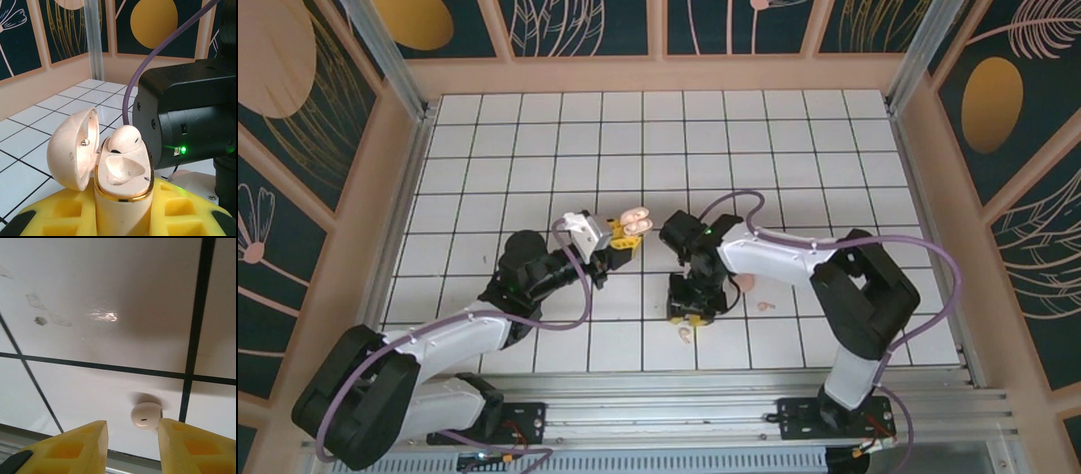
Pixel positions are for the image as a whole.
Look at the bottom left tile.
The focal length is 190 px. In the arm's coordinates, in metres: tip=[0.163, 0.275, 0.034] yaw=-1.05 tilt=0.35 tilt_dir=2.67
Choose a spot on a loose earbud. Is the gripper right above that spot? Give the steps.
Loose earbud: at (145, 415)
Going straight down, the gripper lands at: (143, 393)
Gap right in the image ≈ 0.003 m
Gap up in the image ≈ -0.006 m
Image right, in the arm's axes = (cos(yaw), sin(yaw)) = (cos(-1.05), sin(-1.05)) = (0.498, -0.867)
Image up, in the arm's axes = (-sin(yaw), cos(yaw)) = (0.867, 0.498)
Move = gap right * image right + gap up * image up = 0.003 * (0.498, -0.867) + (-0.006) * (0.867, 0.498) = (-0.004, -0.006) m
Goal = tip + move = (0.163, 0.275) + (-0.004, -0.006) = (0.159, 0.269) m
Length of the move = sqrt((-0.004)^2 + (-0.006)^2) = 0.007 m
Lined up (within 0.02 m)? 0.007 < 0.02, so yes
